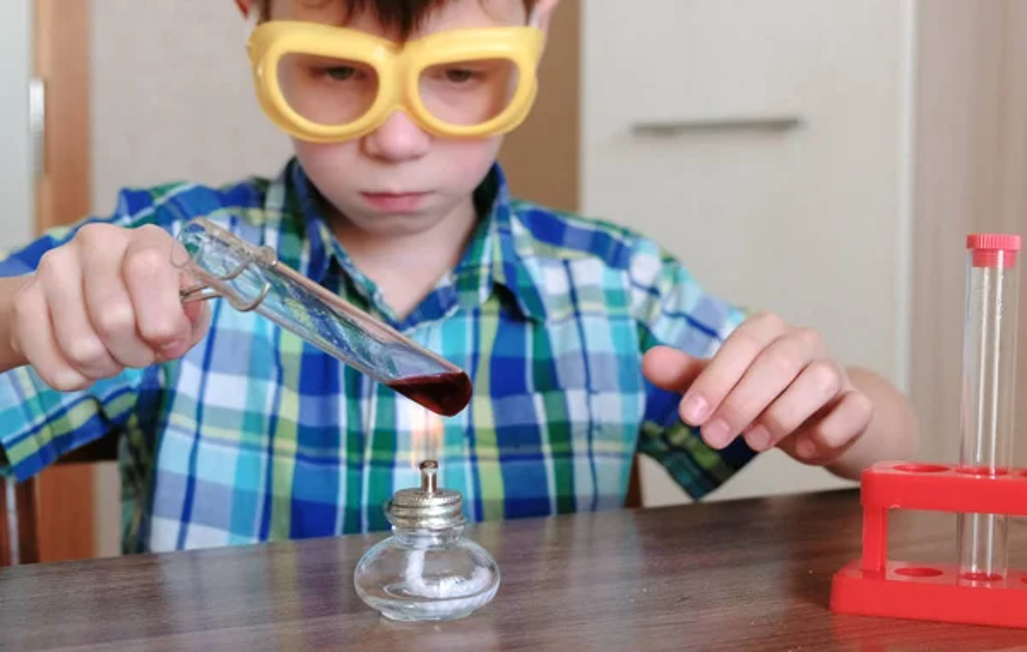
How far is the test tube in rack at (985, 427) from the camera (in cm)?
63.3
